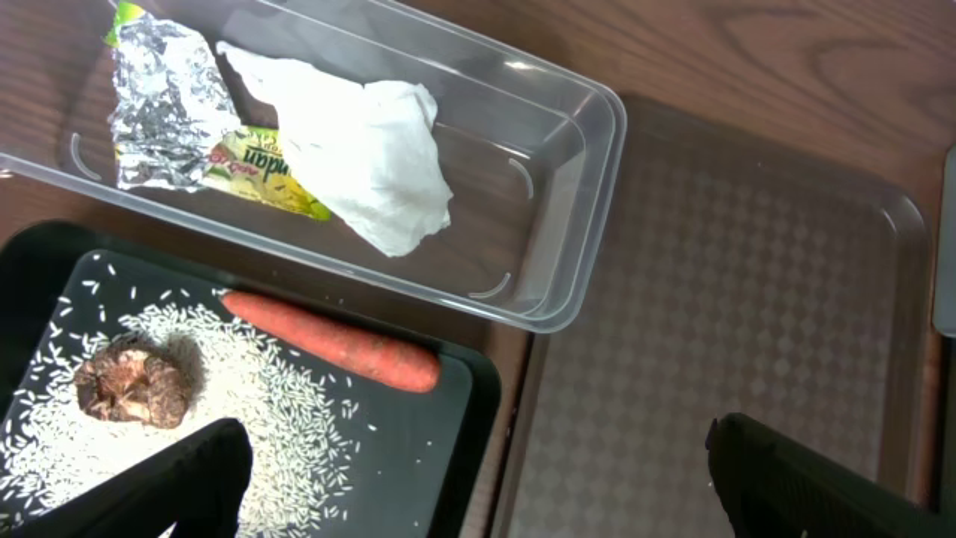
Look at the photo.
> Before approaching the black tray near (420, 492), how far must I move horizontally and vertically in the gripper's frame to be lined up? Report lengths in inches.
1.5 in left and 7.4 in down
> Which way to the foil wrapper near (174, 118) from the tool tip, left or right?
Left
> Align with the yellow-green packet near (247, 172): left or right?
Left
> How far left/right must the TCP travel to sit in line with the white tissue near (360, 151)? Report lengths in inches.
2.8 in left
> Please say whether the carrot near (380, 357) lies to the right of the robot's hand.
No
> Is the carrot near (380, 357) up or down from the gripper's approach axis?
Down
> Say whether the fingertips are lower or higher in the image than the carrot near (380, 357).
Lower
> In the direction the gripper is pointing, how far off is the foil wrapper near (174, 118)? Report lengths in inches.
8.7 in
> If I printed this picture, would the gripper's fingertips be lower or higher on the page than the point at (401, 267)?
Lower
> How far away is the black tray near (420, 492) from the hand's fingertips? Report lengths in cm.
23.7 cm
